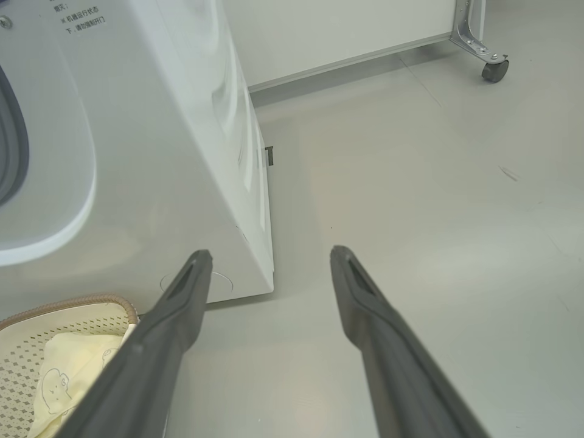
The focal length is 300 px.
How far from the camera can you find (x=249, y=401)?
400 mm

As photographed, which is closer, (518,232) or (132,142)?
(132,142)

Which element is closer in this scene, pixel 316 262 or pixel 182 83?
pixel 182 83

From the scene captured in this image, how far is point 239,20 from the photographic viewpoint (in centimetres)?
70.5

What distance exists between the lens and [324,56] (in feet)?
2.646

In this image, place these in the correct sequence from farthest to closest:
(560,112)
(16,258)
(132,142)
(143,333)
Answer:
(560,112) > (16,258) > (132,142) > (143,333)

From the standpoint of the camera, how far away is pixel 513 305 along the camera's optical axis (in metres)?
0.418

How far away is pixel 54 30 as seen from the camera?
0.177 metres

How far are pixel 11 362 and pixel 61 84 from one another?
0.447 meters

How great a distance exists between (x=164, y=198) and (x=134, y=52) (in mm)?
138

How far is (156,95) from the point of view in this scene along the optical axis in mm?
216

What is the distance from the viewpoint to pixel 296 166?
69.3cm

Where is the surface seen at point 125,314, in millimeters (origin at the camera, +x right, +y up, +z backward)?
(-232, -133, -403)

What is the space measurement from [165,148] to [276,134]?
57.0 centimetres

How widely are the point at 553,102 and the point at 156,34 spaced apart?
80.0cm

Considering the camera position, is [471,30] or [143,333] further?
[471,30]

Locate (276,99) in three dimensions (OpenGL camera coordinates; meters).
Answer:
(-0.049, 0.365, -0.918)

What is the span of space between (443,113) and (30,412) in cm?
96.2

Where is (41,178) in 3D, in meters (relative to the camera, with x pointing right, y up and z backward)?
(-0.255, 0.041, -0.284)

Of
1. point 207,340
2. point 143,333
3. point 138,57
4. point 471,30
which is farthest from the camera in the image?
point 471,30

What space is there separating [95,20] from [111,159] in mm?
112

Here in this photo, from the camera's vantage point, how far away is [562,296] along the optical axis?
0.413m

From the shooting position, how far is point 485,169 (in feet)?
1.898
